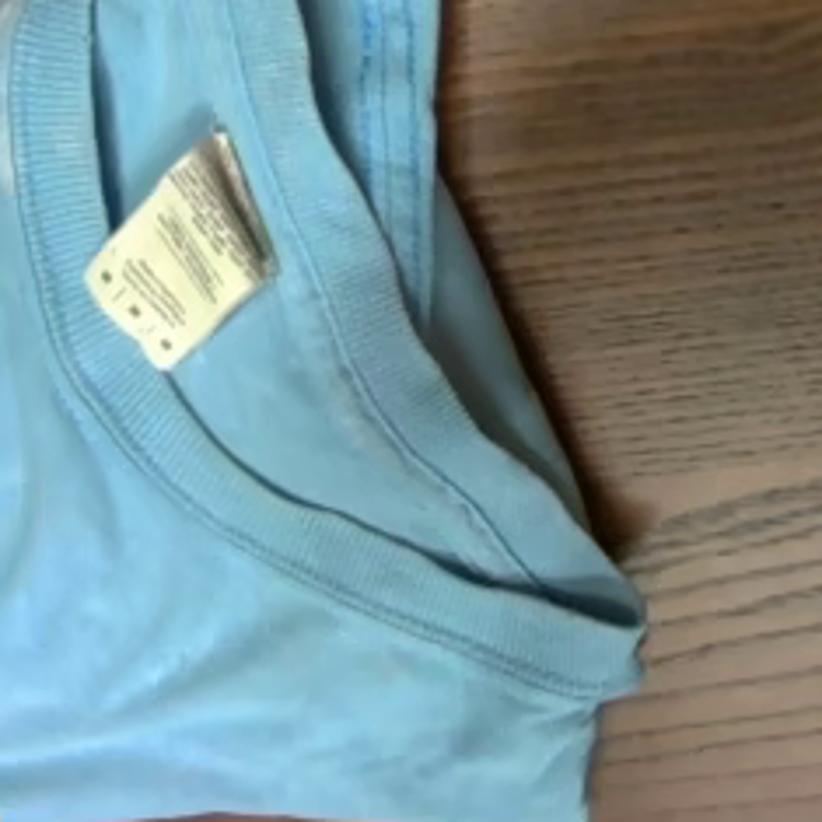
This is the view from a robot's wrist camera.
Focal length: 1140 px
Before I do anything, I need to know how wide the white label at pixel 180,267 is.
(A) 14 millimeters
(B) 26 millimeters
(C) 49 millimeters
B
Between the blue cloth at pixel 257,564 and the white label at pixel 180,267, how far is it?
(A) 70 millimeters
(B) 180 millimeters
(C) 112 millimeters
A
